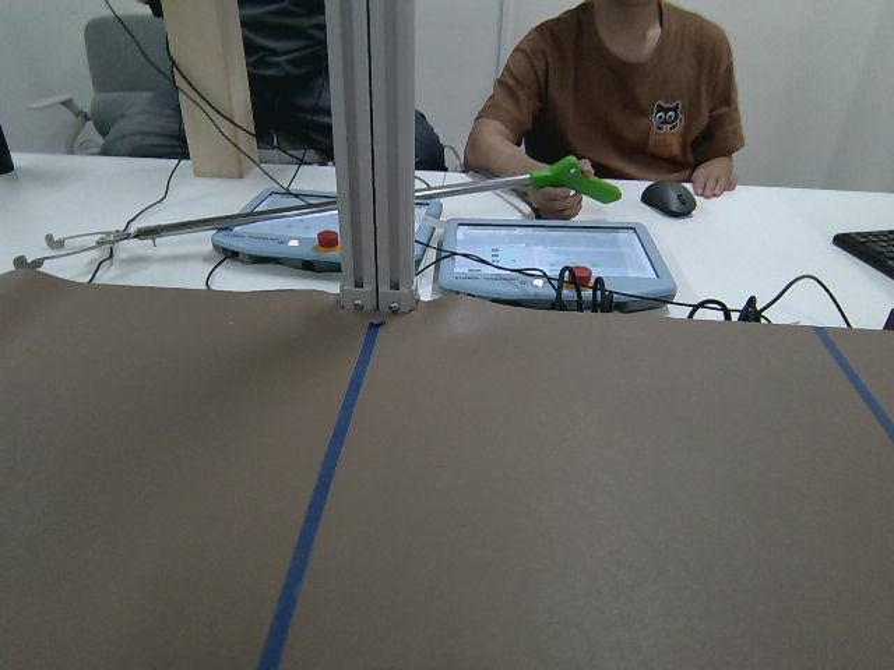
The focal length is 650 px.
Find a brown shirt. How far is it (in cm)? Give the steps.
Location: (650, 119)
Opposite edges: (494, 85), (736, 94)
Size in the image = sqrt((736 - 494)^2 + (94 - 85)^2) = 242 px
Physical size ≈ 51.4 cm
Distance = focal length * physical size / size in the image = 650 * 51.4 / 242 = 138.1 cm
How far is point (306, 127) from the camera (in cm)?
142.0
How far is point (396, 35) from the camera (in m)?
0.460
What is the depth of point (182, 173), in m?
1.193
